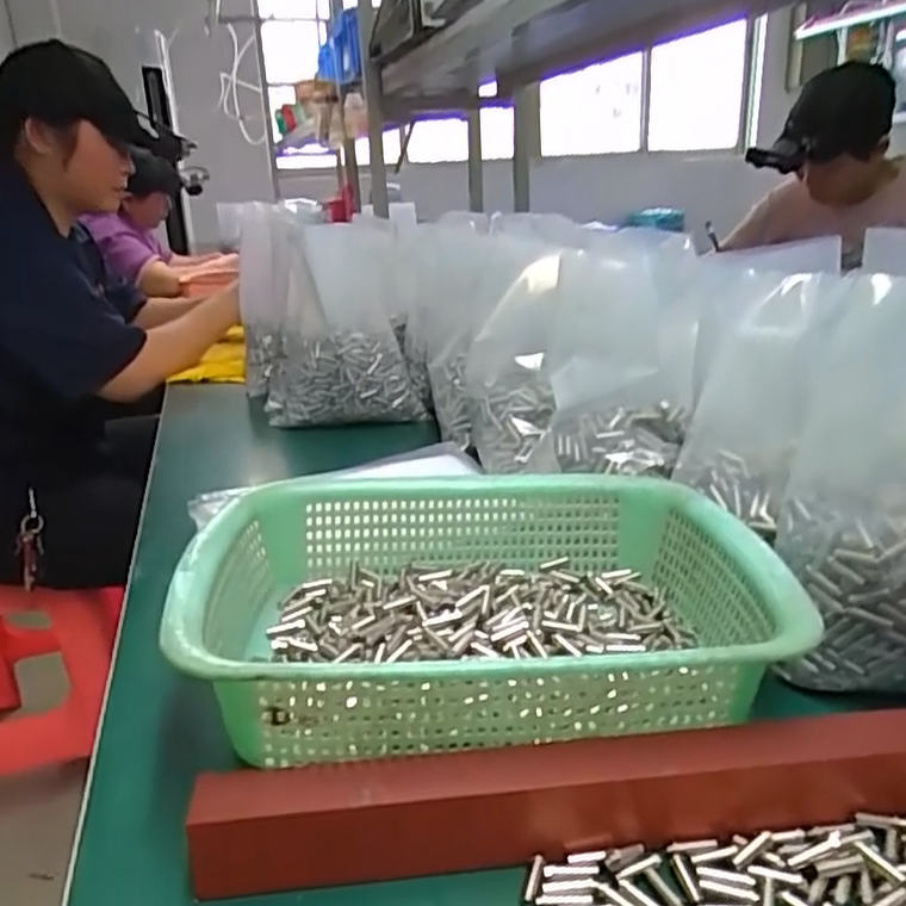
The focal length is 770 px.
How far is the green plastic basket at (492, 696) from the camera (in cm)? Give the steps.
Edges: (161, 649), (805, 589)
True size ~ 36.1 cm
Size in the image = sqrt((805 - 161)**2 + (649 - 589)**2) = 647 px
Distance = focal length * true size / size in the image = 770 * 36.1 / 647 = 43.0 cm
